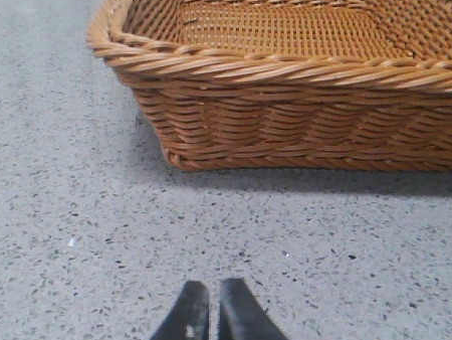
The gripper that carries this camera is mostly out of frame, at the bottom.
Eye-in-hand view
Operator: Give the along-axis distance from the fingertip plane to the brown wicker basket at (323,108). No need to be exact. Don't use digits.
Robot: ten centimetres
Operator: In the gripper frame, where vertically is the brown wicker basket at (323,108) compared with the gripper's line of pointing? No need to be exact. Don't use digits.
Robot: up: four centimetres
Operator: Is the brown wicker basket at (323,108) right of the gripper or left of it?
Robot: right
